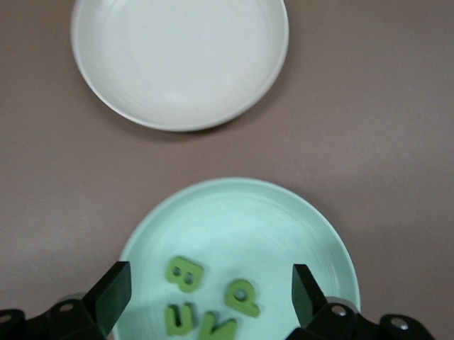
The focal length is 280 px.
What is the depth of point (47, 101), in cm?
26.3
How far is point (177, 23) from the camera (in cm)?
27.0
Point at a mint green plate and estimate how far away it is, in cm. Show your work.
Position in the image: (243, 228)
Endpoints: (121, 258), (350, 258)
Size in the image = 350 − 121 = 229 px
Actual size ≈ 18.5 cm
Depth = focal length × actual size / size in the image = 280 × 18.5 / 229 = 22.6 cm
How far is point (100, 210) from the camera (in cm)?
25.0
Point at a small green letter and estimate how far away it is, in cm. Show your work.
Position in the image: (183, 273)
Endpoints: (167, 267), (199, 282)
Size in the image = √((199 − 167)² + (282 − 267)²) = 35 px
Actual size ≈ 3.0 cm
Depth = focal length × actual size / size in the image = 280 × 3.0 / 35 = 24.0 cm
